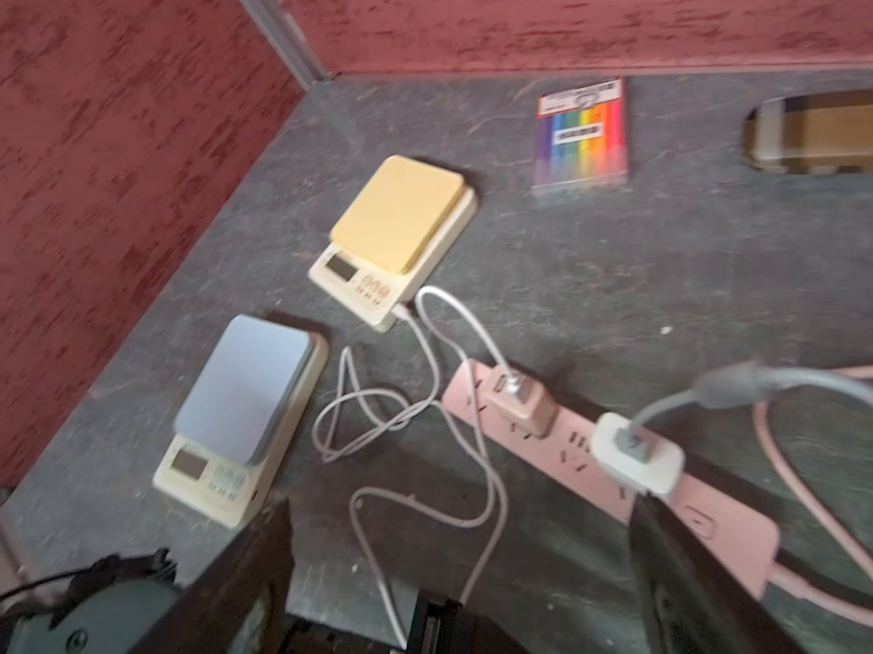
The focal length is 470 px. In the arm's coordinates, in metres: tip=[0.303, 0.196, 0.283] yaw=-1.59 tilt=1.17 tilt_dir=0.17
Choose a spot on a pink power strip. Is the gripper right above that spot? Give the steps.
Pink power strip: at (734, 529)
Spot straight below the gripper: (631, 615)
Gap right in the picture ≈ 0.069 m
Gap up in the picture ≈ 0.036 m
Picture right, in the arm's axes = (cos(yaw), sin(yaw)) = (cos(-1.59), sin(-1.59)) = (-0.019, -1.000)
Picture up, in the arm's axes = (-sin(yaw), cos(yaw)) = (1.000, -0.019)
Move = gap right × picture right + gap up × picture up = 0.069 × (-0.019, -1.000) + 0.036 × (1.000, -0.019) = (0.035, -0.070) m
New position = tip + move = (0.303, 0.196) + (0.035, -0.070) = (0.338, 0.126) m
Distance to move = √(0.035² + (-0.070)²) = 0.078 m
Lined up (within 0.02 m)? 0.078 ≥ 0.02, so no
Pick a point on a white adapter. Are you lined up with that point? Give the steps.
White adapter: at (655, 474)
Spot straight below the gripper: (631, 615)
Gap right in the picture ≈ 0.035 m
Gap up in the picture ≈ 0.052 m
Picture right, in the arm's axes = (cos(yaw), sin(yaw)) = (cos(-1.59), sin(-1.59)) = (-0.019, -1.000)
Picture up, in the arm's axes = (-sin(yaw), cos(yaw)) = (1.000, -0.019)
Move = gap right × picture right + gap up × picture up = 0.035 × (-0.019, -1.000) + 0.052 × (1.000, -0.019) = (0.051, -0.036) m
New position = tip + move = (0.303, 0.196) + (0.051, -0.036) = (0.354, 0.160) m
Distance to move = √(0.051² + (-0.036)²) = 0.062 m
Lined up (within 0.02 m)? 0.062 ≥ 0.02, so no
